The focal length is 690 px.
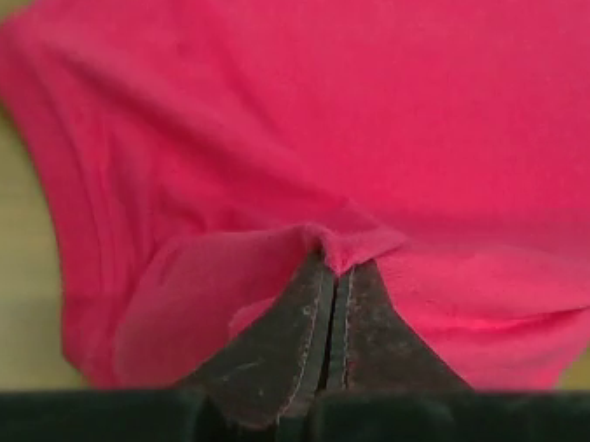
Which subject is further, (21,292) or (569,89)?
(569,89)

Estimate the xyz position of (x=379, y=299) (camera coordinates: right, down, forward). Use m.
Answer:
(0.014, 0.013, 0.110)

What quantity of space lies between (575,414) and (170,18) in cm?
38.5

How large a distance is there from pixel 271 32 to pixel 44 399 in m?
0.402

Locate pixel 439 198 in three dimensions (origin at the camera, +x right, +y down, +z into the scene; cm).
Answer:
(9.6, -1.5, 44.5)

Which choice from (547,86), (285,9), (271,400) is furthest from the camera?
(547,86)

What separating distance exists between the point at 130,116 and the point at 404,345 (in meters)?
0.294

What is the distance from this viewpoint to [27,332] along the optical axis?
12.89 inches

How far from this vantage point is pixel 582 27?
0.556 meters

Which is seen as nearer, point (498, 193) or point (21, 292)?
point (21, 292)

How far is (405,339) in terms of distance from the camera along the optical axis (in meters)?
0.093

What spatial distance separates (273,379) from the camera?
80mm

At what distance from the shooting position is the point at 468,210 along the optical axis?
0.454 meters

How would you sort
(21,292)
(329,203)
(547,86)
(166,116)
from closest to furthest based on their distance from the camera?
(21,292) < (166,116) < (329,203) < (547,86)

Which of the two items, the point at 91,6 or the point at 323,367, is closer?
the point at 323,367

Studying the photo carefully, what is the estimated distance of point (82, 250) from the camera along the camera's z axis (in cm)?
33.9

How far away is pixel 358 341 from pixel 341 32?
1.240 feet

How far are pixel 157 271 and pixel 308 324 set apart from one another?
0.238m

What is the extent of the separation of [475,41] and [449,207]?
13.8 centimetres

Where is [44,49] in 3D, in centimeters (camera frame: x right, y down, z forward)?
(-12.0, -8.3, 34.1)

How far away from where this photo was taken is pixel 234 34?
40.3 centimetres

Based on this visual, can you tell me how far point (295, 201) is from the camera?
38.5cm

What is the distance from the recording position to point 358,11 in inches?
17.86
